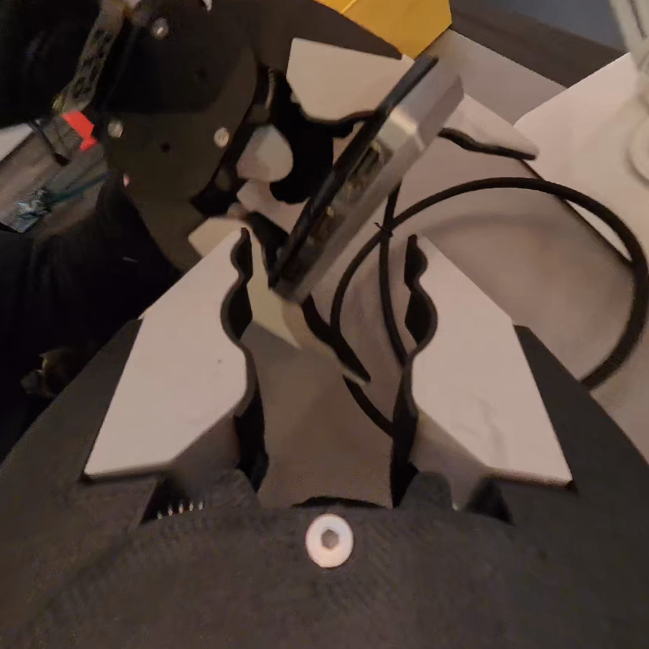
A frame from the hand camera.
depth at the surface at (576, 278): 24.7 centimetres
the surface at (77, 225) or the surface at (626, 194) in front: the surface at (626, 194)
distance from camera to the surface at (378, 551): 5.3 centimetres
camera-nearest of the surface at (325, 597) and the surface at (36, 188): the surface at (325, 597)
the surface at (626, 194)–the surface at (378, 551) distance: 29.6 centimetres
camera depth of the surface at (157, 432): 7.0 centimetres
direct distance the surface at (576, 278)–the surface at (36, 188): 434.1 centimetres
the surface at (325, 597) / the surface at (77, 225) distance: 40.1 centimetres
